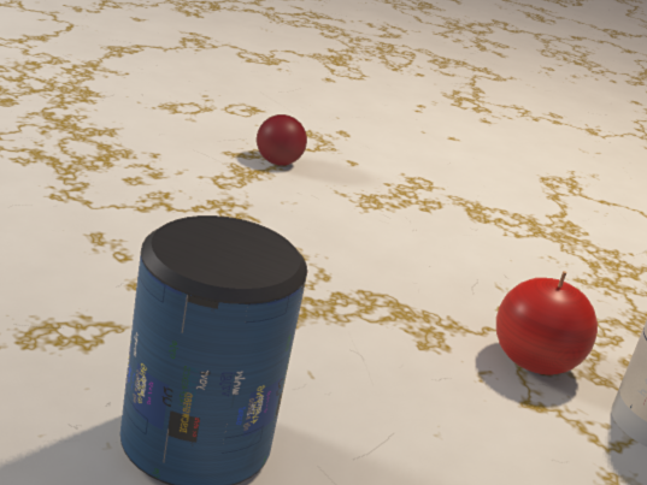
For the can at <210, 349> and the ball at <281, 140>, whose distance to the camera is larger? the ball
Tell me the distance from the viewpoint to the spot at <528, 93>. 1.145 metres
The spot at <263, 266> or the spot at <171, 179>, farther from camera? the spot at <171, 179>
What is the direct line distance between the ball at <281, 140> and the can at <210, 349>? 0.396 metres
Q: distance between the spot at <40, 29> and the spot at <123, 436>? 0.672 metres
